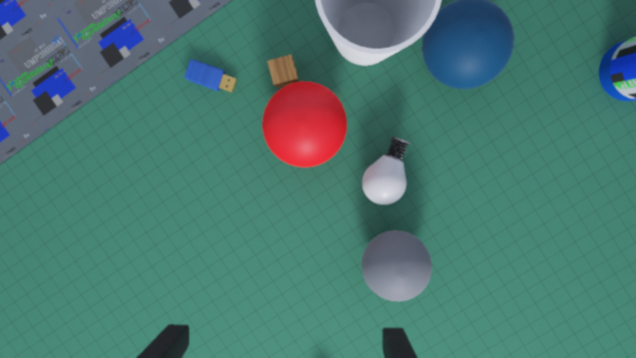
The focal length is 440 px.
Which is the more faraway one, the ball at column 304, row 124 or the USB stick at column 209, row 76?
The USB stick
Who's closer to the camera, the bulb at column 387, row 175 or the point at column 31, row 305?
The bulb at column 387, row 175
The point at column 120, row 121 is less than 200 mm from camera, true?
No
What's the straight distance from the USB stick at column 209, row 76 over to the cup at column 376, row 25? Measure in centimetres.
14.6 cm
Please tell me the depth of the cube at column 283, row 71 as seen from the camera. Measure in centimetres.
35.4 cm
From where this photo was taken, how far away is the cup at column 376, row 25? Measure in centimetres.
36.3 cm
